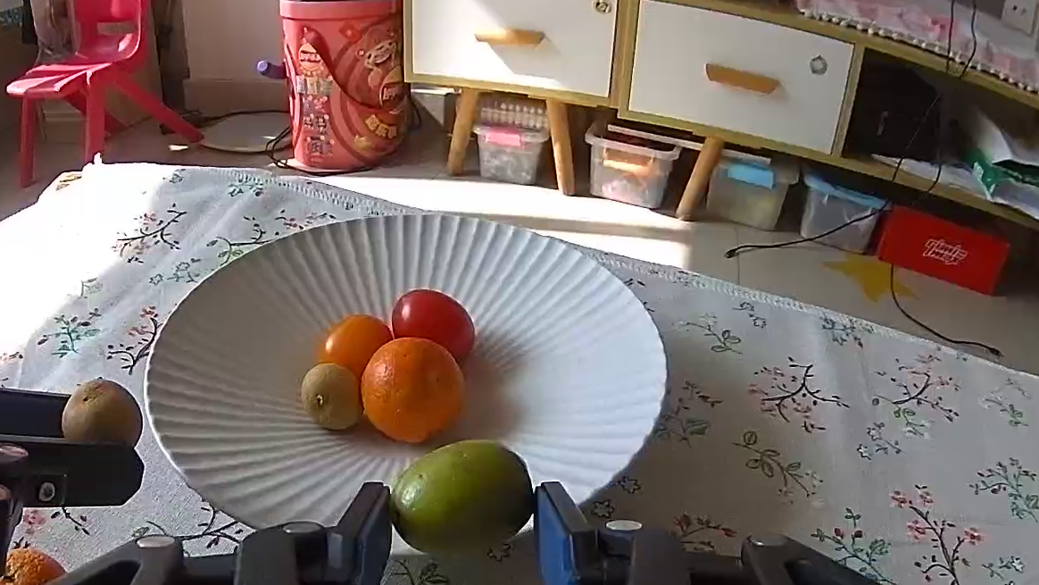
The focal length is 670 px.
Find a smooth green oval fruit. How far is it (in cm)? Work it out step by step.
Location: (463, 494)
Edge pixels: (456, 442), (468, 551)
Apparent span = √((468 − 456)² + (551 − 442)²) = 110 px
Physical span ≈ 2.3 cm
Distance = focal length × physical span ÷ apparent span = 670 × 2.3 ÷ 110 = 14.0 cm
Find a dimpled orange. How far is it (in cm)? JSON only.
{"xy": [21, 573], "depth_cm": 17.8}
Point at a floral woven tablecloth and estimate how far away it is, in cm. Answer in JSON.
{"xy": [868, 452], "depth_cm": 27.1}
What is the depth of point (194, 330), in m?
0.27
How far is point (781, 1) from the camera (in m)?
0.96
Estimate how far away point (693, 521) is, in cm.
24.3
